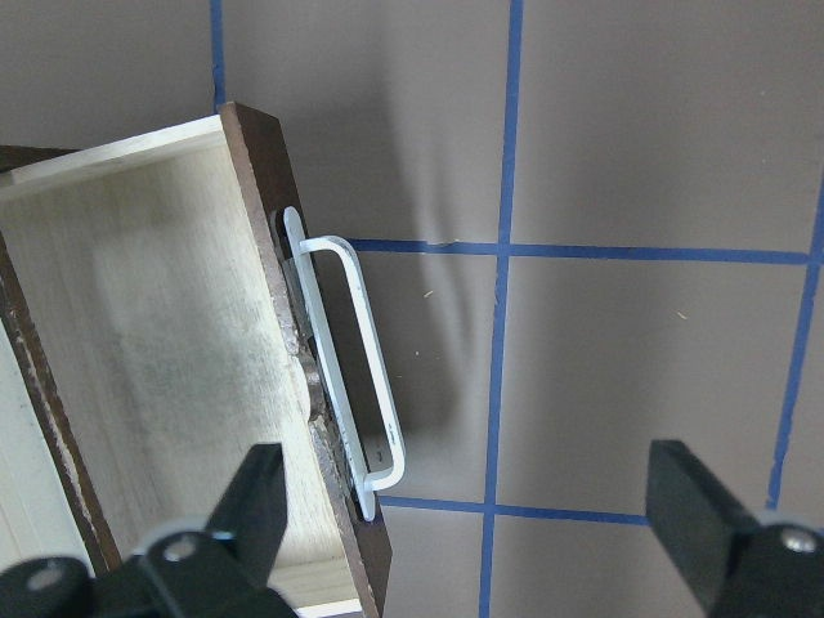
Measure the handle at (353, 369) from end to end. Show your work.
True span: about 16.4 cm
Edges: (320, 237), (384, 489)
Span in the image = sqrt((384 - 320)^2 + (489 - 237)^2) = 260 px
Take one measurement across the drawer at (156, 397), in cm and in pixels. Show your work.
True span: about 15.6 cm
Edges: (41, 428), (312, 357)
Span in the image = sqrt((312 - 41)^2 + (428 - 357)^2) = 280 px
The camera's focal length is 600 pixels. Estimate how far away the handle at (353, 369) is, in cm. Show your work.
Distance = focal length * true span / span in the image = 600 * 16.4 / 260 = 37.8 cm
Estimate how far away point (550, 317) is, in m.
0.497
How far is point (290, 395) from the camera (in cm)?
42.2
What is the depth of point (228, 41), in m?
0.479
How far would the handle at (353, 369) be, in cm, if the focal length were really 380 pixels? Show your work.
Distance = focal length * true span / span in the image = 380 * 16.4 / 260 = 24.0 cm
